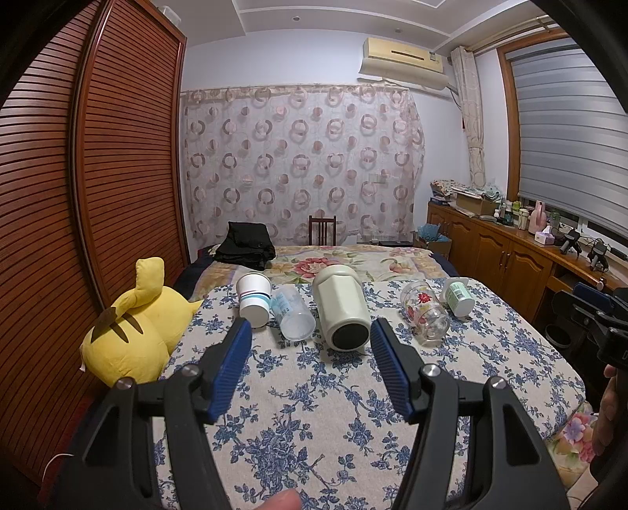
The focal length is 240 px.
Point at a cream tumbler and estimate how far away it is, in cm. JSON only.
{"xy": [342, 312], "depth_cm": 32.3}
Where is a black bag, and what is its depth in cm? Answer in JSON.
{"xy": [245, 245], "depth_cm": 129.7}
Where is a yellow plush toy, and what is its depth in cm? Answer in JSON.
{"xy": [137, 326], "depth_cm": 50.0}
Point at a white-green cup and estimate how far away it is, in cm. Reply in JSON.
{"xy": [458, 295], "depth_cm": 39.9}
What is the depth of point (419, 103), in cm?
183.2
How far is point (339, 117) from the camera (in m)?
1.88
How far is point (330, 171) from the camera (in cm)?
206.6
